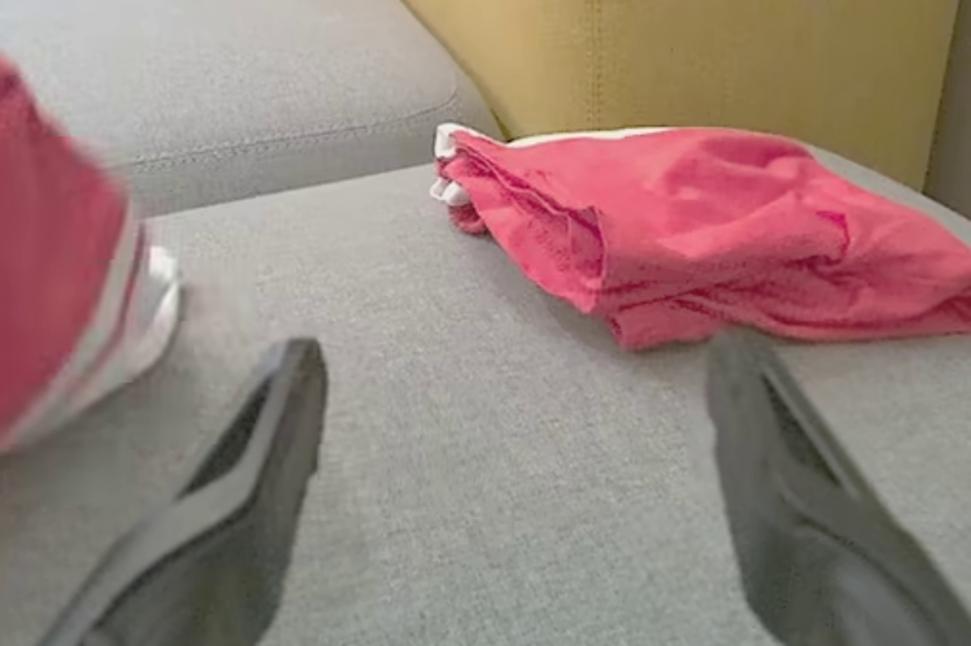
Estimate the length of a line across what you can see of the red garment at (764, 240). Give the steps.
Actual size ~ 16.0 cm
Edges: (494, 236), (961, 243)
Apparent size = sqrt((961 - 494)**2 + (243 - 236)**2) = 467 px
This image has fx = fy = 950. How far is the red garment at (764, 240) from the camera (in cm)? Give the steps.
Distance = focal length * actual size / apparent size = 950 * 16.0 / 467 = 32.5 cm
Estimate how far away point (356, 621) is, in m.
0.23
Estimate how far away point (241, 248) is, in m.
0.40
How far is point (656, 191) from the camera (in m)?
0.35
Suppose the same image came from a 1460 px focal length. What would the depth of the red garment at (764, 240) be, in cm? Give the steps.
Distance = focal length * actual size / apparent size = 1460 * 16.0 / 467 = 50.0 cm
